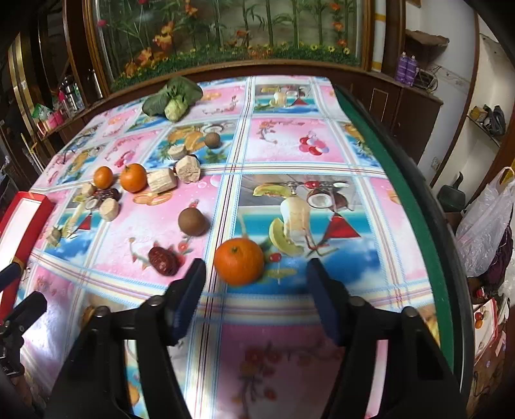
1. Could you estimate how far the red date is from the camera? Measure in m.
About 0.137 m.
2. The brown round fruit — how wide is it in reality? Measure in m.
About 0.027 m.
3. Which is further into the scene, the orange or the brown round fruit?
The brown round fruit.
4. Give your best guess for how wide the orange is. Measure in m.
About 0.032 m.
